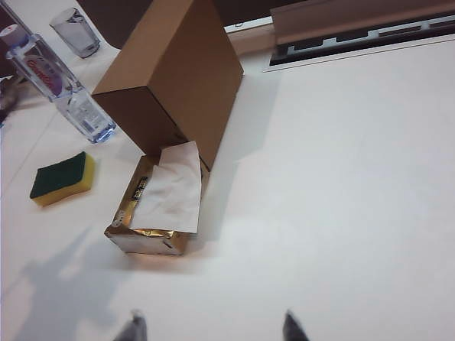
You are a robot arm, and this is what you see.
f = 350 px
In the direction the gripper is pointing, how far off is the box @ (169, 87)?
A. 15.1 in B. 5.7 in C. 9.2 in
A
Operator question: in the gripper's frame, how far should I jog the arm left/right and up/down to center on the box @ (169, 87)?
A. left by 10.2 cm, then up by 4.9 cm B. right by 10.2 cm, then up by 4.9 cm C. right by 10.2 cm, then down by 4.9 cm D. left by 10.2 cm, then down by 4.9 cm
D
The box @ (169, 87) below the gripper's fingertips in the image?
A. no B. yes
A
